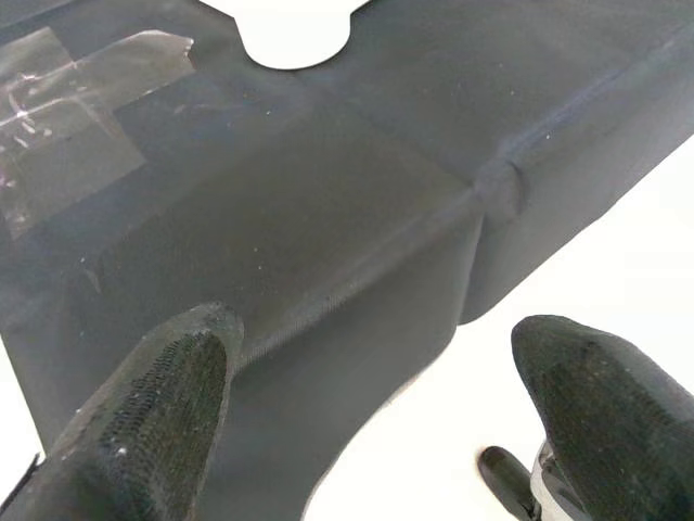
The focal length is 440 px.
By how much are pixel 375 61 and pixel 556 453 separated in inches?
8.41

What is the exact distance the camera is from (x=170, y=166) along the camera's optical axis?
211 millimetres

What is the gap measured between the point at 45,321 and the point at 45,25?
228 millimetres

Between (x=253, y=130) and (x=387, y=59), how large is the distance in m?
0.09

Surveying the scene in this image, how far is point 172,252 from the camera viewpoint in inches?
7.34

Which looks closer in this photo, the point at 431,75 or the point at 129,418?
the point at 129,418

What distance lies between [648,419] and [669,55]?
25.1 cm

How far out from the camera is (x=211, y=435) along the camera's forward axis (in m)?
0.08

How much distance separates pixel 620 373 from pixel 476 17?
0.801ft

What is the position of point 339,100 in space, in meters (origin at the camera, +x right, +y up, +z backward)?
(-0.005, 0.082, -0.224)

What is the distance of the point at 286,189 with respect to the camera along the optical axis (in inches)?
7.86

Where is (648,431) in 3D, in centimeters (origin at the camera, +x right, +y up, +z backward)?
(4.3, -2.4, -6.2)

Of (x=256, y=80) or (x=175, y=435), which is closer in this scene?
(x=175, y=435)

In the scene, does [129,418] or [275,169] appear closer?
[129,418]

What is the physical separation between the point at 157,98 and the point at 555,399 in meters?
0.24

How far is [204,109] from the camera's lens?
22.9cm

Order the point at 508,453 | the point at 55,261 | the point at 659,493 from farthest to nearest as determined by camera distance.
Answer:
the point at 508,453
the point at 55,261
the point at 659,493

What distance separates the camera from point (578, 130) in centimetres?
21.5

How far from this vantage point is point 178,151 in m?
0.21

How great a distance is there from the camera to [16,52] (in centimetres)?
27.4

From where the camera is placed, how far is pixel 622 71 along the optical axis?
0.23 m

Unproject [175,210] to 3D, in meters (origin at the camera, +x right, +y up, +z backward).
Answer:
(-0.079, 0.023, -0.198)

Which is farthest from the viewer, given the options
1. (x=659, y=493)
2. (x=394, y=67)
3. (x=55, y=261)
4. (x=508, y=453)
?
(x=508, y=453)
